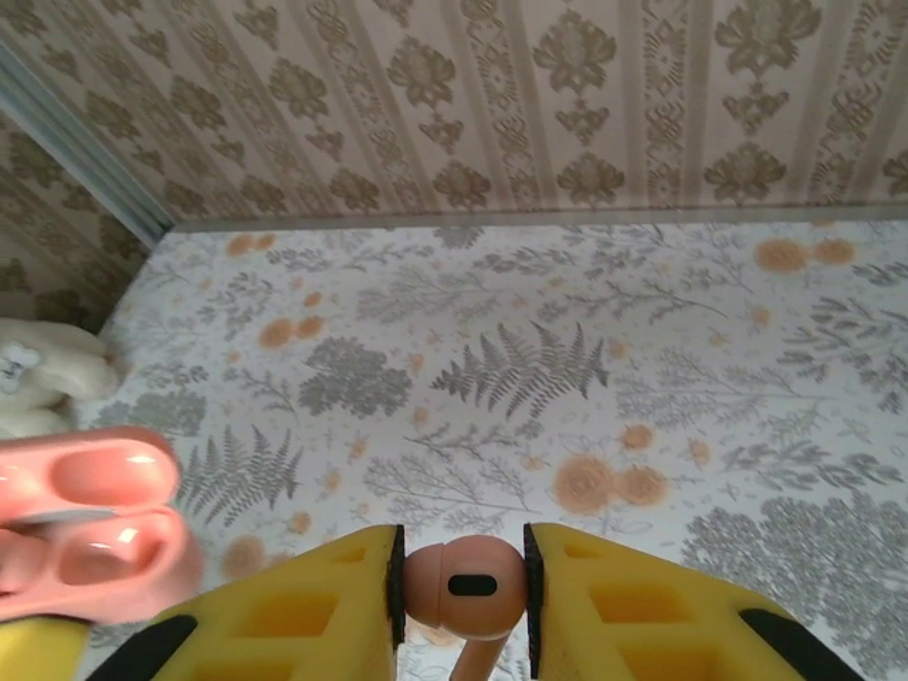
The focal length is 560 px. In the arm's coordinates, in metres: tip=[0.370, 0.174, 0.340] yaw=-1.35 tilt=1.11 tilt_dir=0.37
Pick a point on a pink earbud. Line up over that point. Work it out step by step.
Pink earbud: pixel (464, 585)
Going straight down, the gripper lands at: (465, 551)
Error right in the image ≈ 0.002 m
Error up in the image ≈ -0.007 m
Image right, in the arm's axes = (cos(yaw), sin(yaw)) = (cos(-1.35), sin(-1.35)) = (0.219, -0.976)
Image up, in the arm's axes = (-sin(yaw), cos(yaw)) = (0.976, 0.219)
Move = error right × image right + error up × image up = 0.002 × (0.219, -0.976) + (-0.007) × (0.976, 0.219) = (-0.006, -0.003) m
Goal = tip + move = (0.370, 0.174) + (-0.006, -0.003) = (0.364, 0.171) m
Length of the move = √((-0.006)² + (-0.003)²) = 0.007 m
Already lined up (within 0.02 m)? 0.007 < 0.02, so yes
